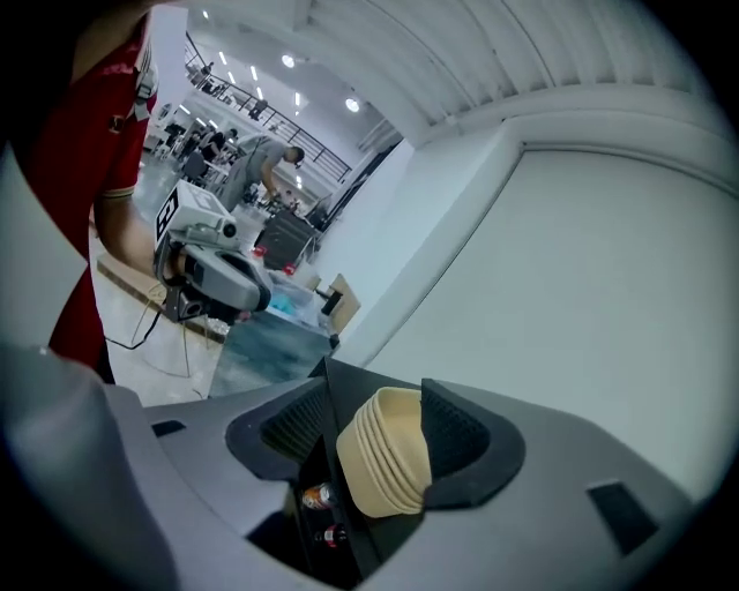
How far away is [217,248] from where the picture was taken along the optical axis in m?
0.17

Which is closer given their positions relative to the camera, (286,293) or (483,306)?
(483,306)

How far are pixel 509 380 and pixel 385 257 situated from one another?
0.87 metres

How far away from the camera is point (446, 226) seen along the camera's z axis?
2.755 ft

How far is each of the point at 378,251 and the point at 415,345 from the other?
65.8 cm

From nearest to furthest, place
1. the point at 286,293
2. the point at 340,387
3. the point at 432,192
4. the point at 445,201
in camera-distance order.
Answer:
the point at 340,387
the point at 445,201
the point at 432,192
the point at 286,293

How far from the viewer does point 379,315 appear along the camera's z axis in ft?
3.05

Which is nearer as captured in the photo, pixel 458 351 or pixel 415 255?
pixel 458 351

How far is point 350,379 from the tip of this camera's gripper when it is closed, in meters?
0.19

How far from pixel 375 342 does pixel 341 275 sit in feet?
2.22

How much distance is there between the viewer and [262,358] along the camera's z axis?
2.572 feet

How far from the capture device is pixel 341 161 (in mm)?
5551

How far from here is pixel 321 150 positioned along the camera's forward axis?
17.157 ft

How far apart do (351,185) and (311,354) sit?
5.98 meters

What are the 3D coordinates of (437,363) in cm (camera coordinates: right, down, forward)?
(29.4, 31.2, 72.7)

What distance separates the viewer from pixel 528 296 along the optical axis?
1.803ft

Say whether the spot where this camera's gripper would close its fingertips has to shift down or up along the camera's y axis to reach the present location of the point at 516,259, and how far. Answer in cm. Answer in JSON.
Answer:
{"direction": "up", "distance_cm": 20.9}

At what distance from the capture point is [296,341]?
2.683 ft

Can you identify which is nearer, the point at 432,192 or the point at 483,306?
the point at 483,306

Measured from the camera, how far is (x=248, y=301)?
136mm

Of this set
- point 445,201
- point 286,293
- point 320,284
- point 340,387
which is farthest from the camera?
point 320,284

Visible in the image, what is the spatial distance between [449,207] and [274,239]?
1.87 metres

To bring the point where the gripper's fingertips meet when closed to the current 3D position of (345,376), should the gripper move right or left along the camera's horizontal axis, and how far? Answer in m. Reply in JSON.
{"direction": "left", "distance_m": 0.036}

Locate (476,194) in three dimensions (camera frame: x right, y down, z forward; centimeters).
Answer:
(59.0, -56.1, 81.8)

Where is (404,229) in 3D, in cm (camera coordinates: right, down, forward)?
(20.6, -40.4, 103.8)

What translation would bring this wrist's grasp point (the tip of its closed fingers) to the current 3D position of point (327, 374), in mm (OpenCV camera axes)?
(-61, 71, 143)

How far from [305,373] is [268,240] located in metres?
1.63
